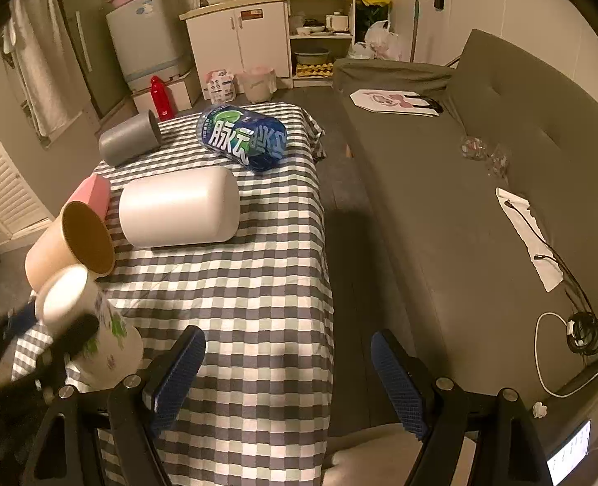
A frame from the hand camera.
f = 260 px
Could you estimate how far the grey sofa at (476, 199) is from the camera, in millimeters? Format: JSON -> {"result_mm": 539}
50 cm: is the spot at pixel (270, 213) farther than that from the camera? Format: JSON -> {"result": false}
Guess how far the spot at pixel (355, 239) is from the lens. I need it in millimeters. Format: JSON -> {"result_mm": 861}
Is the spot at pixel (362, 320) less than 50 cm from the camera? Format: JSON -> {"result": false}
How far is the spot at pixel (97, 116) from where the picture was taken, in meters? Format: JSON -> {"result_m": 1.131}
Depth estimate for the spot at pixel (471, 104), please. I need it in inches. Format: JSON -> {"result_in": 27.2}
